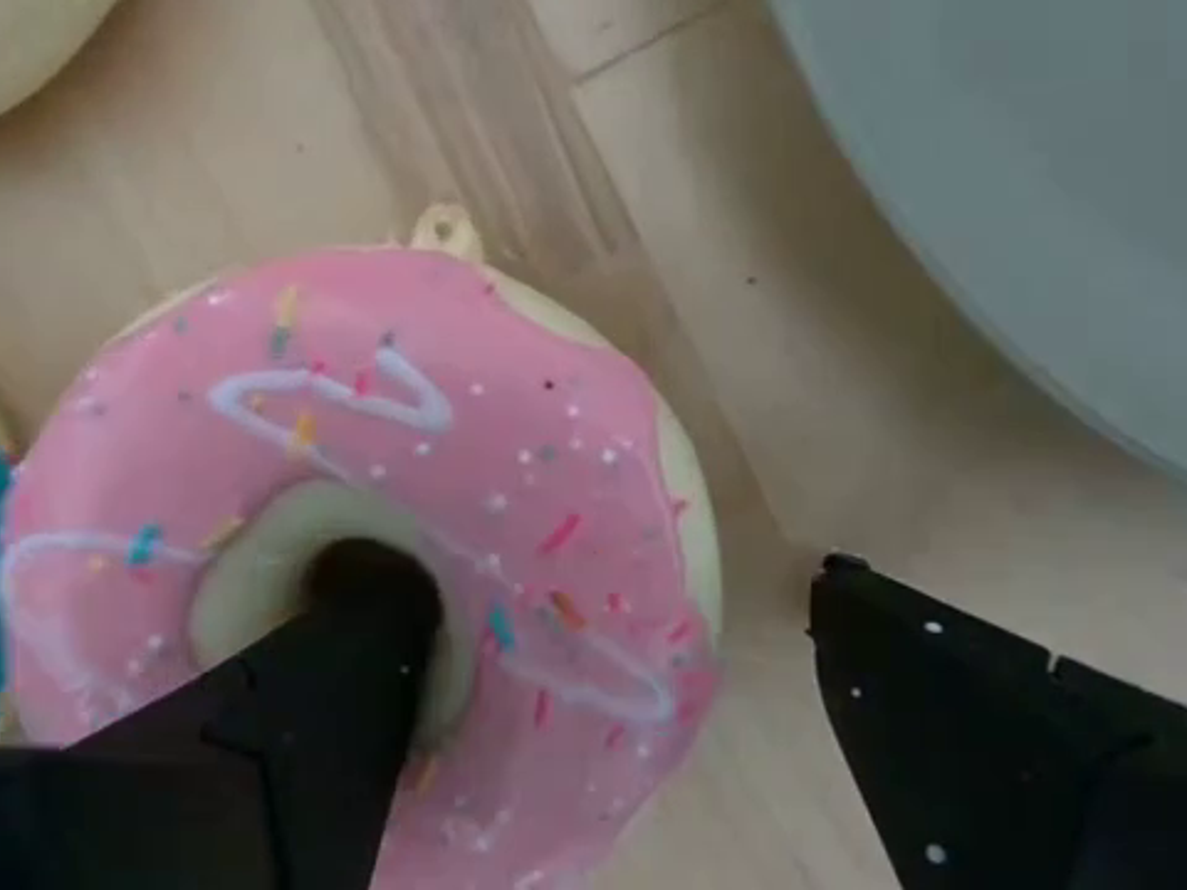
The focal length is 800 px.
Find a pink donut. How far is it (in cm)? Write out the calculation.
Position in the image: (485, 495)
Opposite edges: (62, 397), (717, 677)
Size in pixels = sqrt((717 - 62)**2 + (677 - 397)**2) = 712 px
Actual size ~ 8.0 cm
Distance = focal length * actual size / size in pixels = 800 * 8.0 / 712 = 9.0 cm
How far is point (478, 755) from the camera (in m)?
0.092
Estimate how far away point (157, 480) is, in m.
0.086
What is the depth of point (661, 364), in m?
0.108
